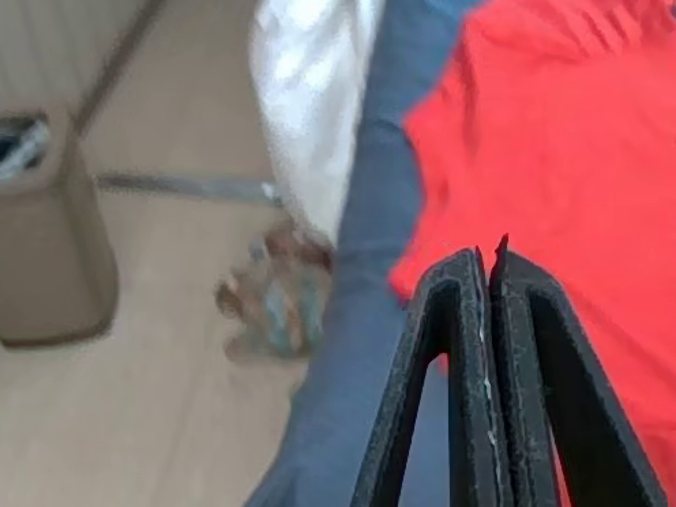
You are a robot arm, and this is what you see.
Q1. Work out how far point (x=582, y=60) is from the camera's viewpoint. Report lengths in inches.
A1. 28.6in

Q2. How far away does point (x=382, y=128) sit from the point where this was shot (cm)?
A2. 70.9cm

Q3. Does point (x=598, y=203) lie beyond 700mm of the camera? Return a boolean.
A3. False

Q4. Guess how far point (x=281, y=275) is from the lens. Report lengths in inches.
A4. 55.7in

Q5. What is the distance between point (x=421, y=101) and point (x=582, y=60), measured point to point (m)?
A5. 0.145m

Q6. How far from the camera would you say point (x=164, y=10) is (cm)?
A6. 222.5cm

